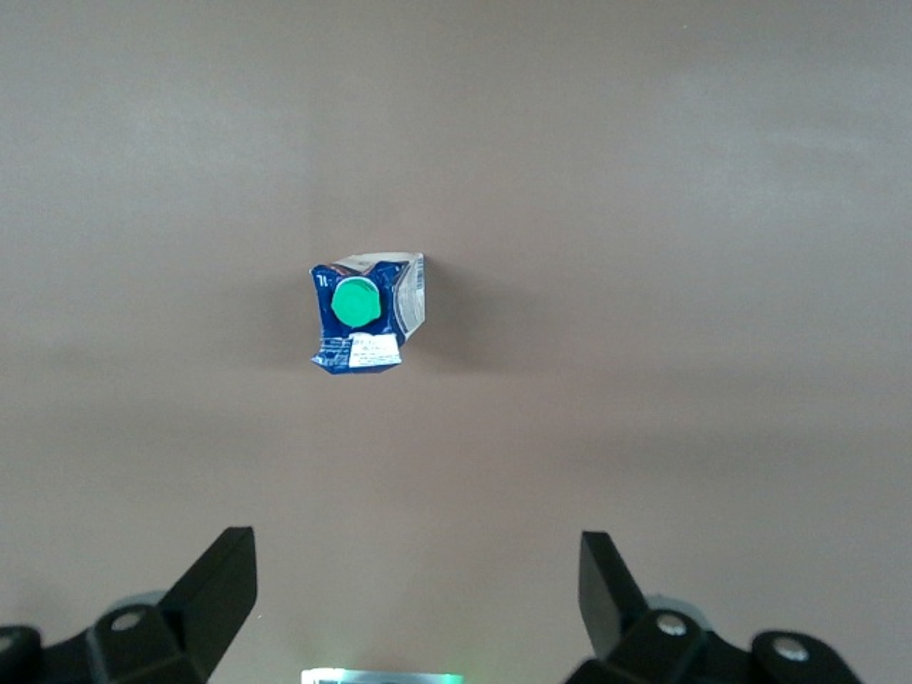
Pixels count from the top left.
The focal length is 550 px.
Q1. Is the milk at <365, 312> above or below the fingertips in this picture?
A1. Above

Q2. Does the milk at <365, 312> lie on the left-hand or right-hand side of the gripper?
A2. Left

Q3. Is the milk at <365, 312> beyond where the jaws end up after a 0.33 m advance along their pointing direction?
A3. No

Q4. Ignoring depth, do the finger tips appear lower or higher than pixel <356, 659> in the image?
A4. Higher

